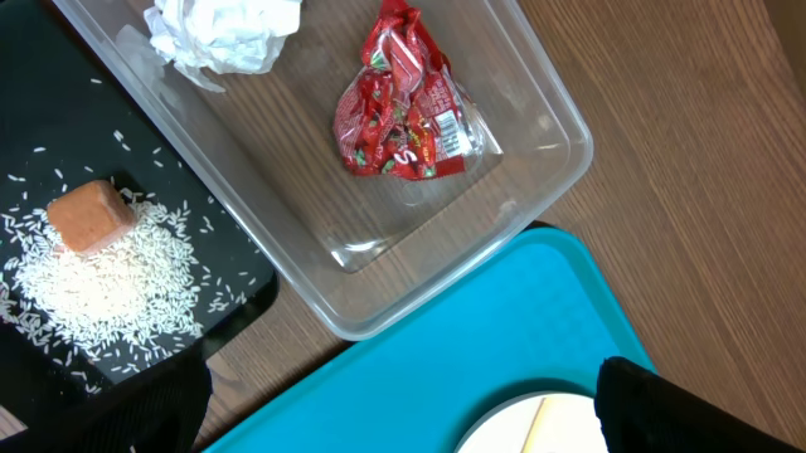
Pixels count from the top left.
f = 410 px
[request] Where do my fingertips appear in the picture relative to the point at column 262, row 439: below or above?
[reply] Above
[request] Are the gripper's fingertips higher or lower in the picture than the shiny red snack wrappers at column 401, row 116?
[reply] Lower
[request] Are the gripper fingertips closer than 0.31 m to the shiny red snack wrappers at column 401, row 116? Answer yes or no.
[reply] Yes
